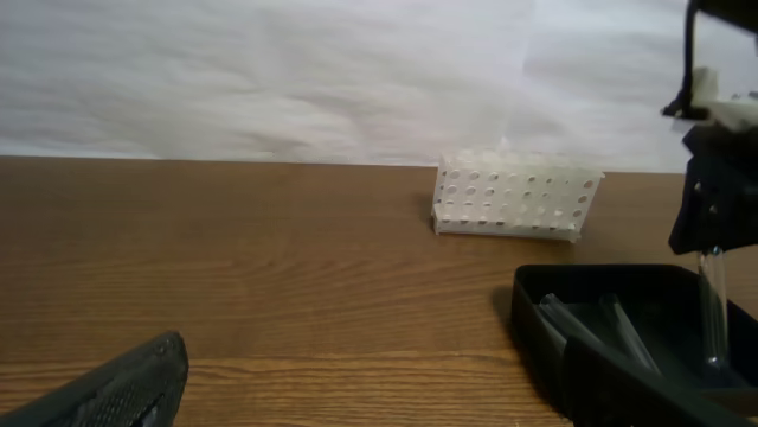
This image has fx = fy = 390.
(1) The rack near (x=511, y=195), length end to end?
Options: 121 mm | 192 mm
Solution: 192 mm
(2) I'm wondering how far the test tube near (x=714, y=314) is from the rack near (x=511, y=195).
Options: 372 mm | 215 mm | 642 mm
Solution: 215 mm
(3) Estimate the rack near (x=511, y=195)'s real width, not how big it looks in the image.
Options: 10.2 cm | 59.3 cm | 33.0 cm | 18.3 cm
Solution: 10.2 cm
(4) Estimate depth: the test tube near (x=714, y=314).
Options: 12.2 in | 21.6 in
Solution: 12.2 in
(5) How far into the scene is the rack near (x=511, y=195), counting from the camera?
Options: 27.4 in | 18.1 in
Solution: 18.1 in
